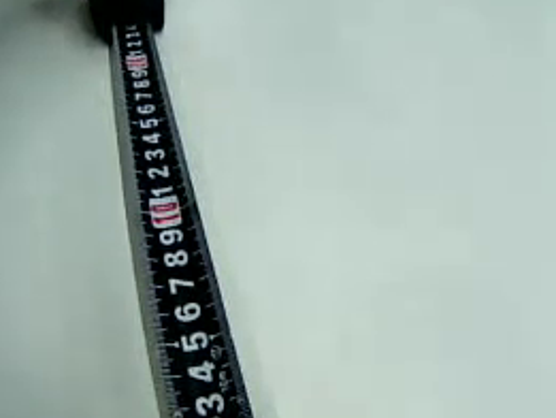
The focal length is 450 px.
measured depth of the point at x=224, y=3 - 274 millimetres
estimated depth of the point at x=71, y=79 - 223 millimetres
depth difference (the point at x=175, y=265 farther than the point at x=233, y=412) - 27 millimetres
